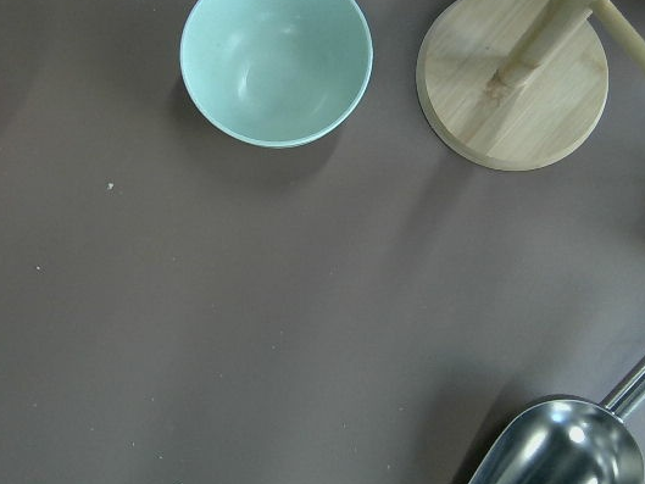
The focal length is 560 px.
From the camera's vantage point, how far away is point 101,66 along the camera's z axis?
1.469 ft

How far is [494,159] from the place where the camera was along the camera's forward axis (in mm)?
433

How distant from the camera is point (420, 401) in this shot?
424mm

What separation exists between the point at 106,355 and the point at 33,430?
0.248ft

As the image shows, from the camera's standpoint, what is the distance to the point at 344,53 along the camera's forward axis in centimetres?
41.5

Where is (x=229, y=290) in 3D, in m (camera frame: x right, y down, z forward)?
(-0.071, 0.037, 0.431)

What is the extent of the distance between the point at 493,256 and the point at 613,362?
120 millimetres

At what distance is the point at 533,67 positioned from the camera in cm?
39.9

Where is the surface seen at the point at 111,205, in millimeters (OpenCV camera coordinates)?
(-163, -28, 436)

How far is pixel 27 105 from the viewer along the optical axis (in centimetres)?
44.4

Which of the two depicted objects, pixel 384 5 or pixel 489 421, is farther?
pixel 384 5

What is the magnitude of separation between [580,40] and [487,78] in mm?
82

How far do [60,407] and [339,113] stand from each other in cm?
29.8

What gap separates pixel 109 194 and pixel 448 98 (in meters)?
0.274

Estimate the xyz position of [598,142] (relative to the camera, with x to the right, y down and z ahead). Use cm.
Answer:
(21.9, -8.0, 44.7)

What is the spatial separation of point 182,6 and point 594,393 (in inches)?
17.39

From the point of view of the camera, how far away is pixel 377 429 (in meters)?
0.422

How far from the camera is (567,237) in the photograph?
17.26 inches

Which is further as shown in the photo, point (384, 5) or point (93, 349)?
point (384, 5)

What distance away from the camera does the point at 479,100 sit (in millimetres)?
437
